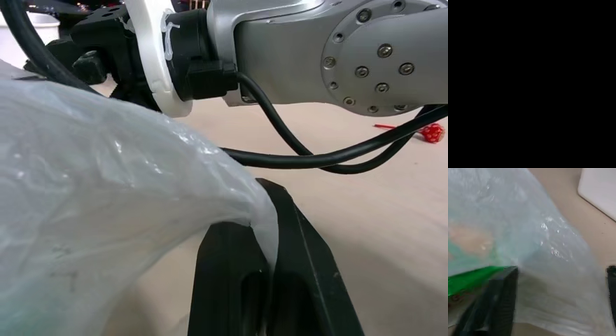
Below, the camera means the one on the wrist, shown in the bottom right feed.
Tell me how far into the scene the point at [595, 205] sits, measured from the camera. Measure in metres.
0.302 m

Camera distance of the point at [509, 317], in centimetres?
8.1 cm

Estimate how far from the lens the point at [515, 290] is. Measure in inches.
3.6 in

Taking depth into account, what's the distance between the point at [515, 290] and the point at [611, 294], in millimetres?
52 mm

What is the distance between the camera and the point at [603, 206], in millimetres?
290 mm

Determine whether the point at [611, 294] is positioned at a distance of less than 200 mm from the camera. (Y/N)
Y

